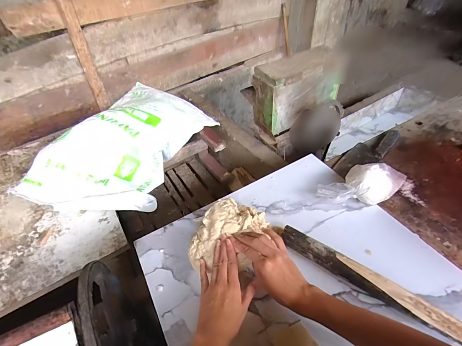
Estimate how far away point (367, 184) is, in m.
0.551
